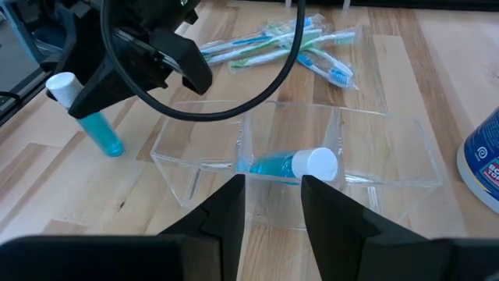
The in-plane displacement between the gripper axis and the toothbrush at (217, 58) amounts to 2 in left and 2 in up.
In this image, the white cap at (314, 162) sits on the gripper's right.
Centering the tool tip on the taller blue bottle calls for a sideways translation of 6 in left.
In camera coordinates, the taller blue bottle has a depth of 8 in.
In my own camera frame, to point at the taller blue bottle I have to go up.
The forward offset of the toothbrush at (217, 58) from the gripper's fingertips along the approach axis is 11 in.
